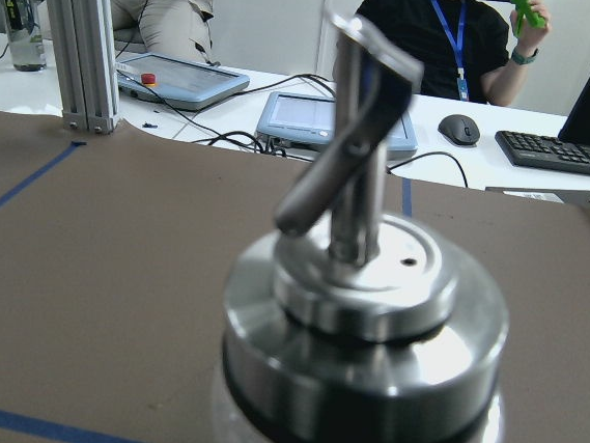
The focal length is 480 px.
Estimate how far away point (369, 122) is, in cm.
14.8
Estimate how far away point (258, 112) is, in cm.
101.7
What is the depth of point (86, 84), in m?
0.573
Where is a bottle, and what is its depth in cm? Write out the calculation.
Position in the image: (22, 24)
Edges: (5, 19), (36, 13)
Apparent span = √((36 − 5)² + (19 − 13)²) = 32 px
Real span ≈ 6.5 cm
Distance = focal length × real span ÷ apparent span = 480 × 6.5 ÷ 32 = 97.5 cm
